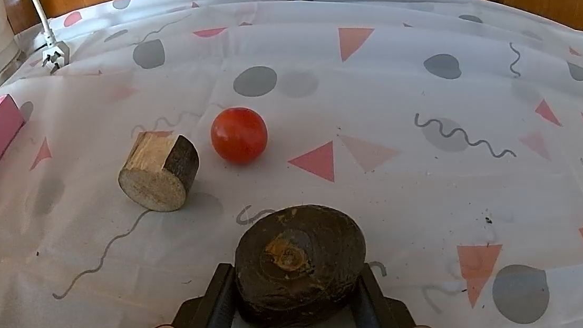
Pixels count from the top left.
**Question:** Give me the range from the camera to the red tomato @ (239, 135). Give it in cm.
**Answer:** Somewhere near 15.7 centimeters.

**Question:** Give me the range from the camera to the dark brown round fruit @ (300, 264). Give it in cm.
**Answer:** Somewhere near 10.4 centimeters.

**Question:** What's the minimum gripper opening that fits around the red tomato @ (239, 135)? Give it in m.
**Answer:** That'd be about 0.029 meters.

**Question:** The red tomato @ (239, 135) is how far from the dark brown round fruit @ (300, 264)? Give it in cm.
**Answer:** It's about 7.8 centimeters.

